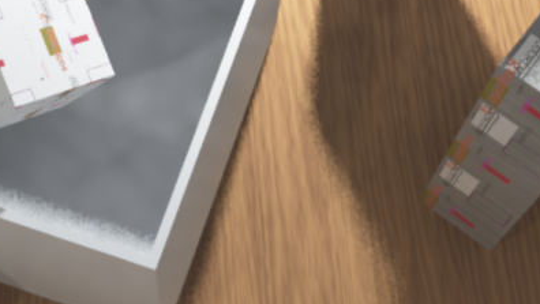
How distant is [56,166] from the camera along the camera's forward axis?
0.74 m

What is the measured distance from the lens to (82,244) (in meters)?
0.55

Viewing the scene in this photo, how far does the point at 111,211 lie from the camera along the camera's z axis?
734 mm

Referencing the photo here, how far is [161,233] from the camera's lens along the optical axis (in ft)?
1.82

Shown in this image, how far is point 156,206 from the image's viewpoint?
0.74m

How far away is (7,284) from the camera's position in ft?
2.33

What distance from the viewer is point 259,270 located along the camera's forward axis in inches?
28.66

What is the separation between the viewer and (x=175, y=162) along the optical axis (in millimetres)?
751
